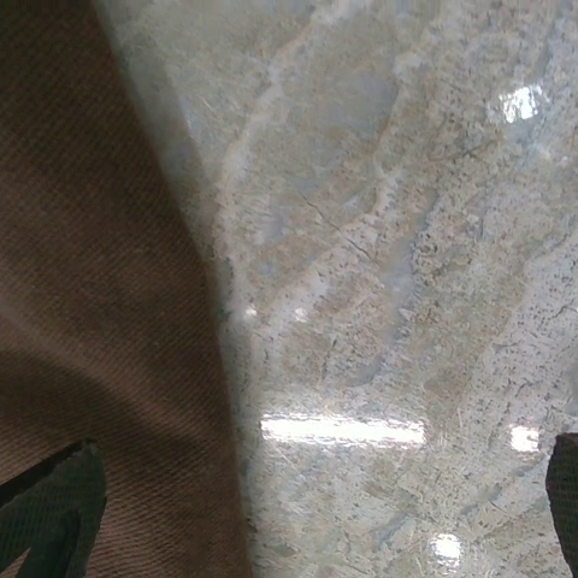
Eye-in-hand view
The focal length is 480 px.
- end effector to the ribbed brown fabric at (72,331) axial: 2.4 cm.
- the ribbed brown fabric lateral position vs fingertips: Left 5.9 cm.
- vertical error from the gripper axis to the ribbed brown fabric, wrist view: Up 1.6 cm.
